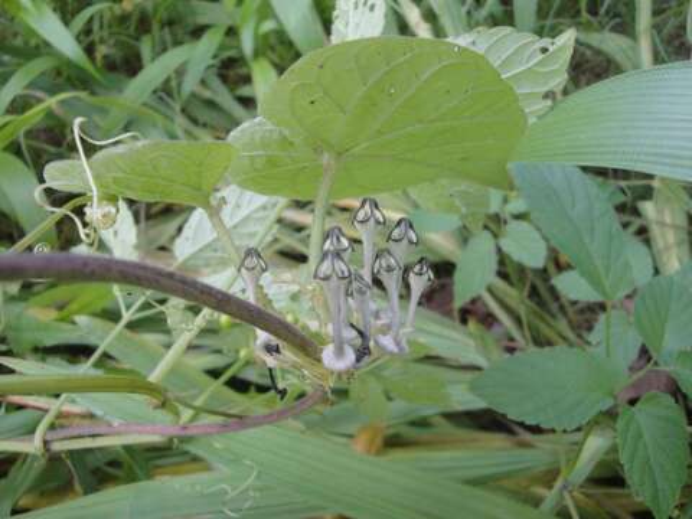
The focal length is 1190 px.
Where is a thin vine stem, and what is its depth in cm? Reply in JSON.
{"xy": [206, 312], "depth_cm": 29.5}
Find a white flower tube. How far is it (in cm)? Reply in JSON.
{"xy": [336, 299], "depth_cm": 22.8}
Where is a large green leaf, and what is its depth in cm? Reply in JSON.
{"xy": [379, 120], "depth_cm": 25.7}
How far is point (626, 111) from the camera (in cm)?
26.9
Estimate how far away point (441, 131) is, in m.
0.261
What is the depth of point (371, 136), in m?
0.263
